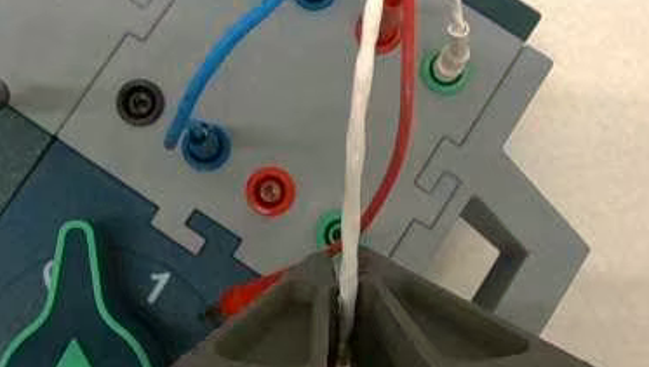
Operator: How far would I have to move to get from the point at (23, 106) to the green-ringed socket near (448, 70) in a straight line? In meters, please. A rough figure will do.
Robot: Roughly 0.12 m in a straight line.
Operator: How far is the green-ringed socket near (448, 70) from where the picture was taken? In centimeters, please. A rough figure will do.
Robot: It's about 21 cm away.
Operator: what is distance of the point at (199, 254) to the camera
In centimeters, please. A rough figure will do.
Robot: The depth is 21 cm.
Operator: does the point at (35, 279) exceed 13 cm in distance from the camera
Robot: yep
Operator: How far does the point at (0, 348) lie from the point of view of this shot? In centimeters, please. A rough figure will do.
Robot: Roughly 21 cm.
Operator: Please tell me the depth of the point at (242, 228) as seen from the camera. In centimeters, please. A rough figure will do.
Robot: It's roughly 21 cm from the lens.
